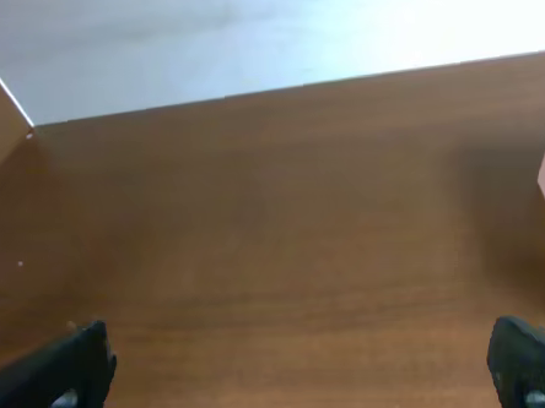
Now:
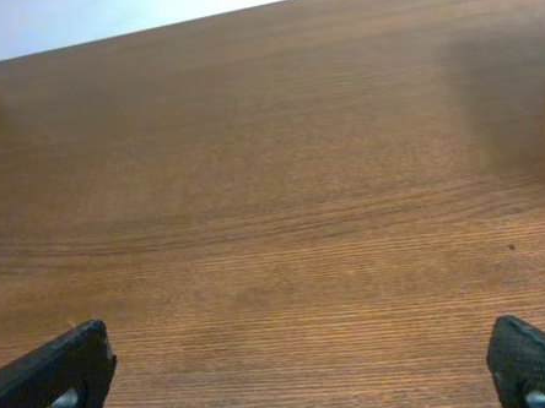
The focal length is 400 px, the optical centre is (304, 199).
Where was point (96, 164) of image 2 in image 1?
[145, 239]
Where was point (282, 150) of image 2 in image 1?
[308, 238]
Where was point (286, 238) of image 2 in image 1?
[311, 324]
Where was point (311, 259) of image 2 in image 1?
[332, 345]
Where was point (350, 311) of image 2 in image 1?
[364, 395]
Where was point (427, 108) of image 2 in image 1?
[432, 207]
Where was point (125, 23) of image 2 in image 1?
[166, 98]
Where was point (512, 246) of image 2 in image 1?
hidden
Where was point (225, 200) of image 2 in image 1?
[259, 283]
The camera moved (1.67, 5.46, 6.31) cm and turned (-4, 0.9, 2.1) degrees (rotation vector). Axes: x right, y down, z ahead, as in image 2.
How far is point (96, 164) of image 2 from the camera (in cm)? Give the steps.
Match in image 1: (145, 239)
Lens distortion: small
With the camera's turn undone = (145, 239) rotated by (4, -0.9, -2.1) degrees = (140, 217)
Disparity in y = 217 - 164 = 53 px
Pixels from centre = 217 - 199 = 18 px
Depth = (focal length * move down - pixels from centre * move ahead) / disparity = (400 * 5.46 - 18 * 6.31) / 53 = (2184 - 113.58) / 53 = 2070.42 / 53 = 39.1 cm
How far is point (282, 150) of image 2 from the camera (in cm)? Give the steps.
Match in image 1: (308, 238)
Lens distortion: small
With the camera's turn undone = (308, 238) rotated by (4, -0.9, -2.1) degrees = (303, 210)
Disparity in y = 210 - 150 = 60 px
Pixels from centre = 210 - 199 = 11 px
Depth = (focal length * move down - pixels from centre * move ahead) / disparity = (400 * 5.46 - 11 * 6.31) / 60 = (2184 - 69.41) / 60 = 2114.59 / 60 = 35.2 cm
